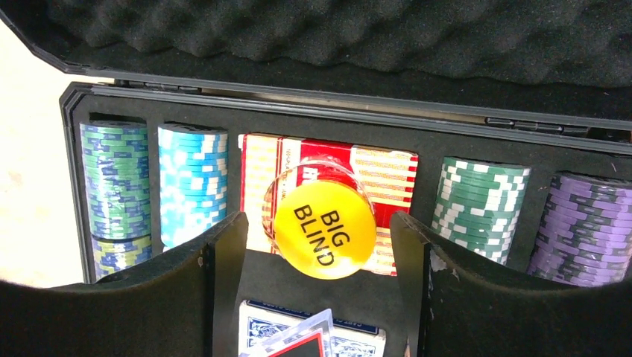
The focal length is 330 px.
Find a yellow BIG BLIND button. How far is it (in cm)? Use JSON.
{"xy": [326, 230], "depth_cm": 15.4}
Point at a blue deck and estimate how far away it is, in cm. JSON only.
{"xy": [261, 330], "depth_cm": 19.9}
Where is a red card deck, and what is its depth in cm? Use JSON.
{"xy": [380, 167], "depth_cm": 15.7}
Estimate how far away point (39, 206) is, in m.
0.285
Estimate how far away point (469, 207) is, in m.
0.148
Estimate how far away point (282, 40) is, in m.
0.157
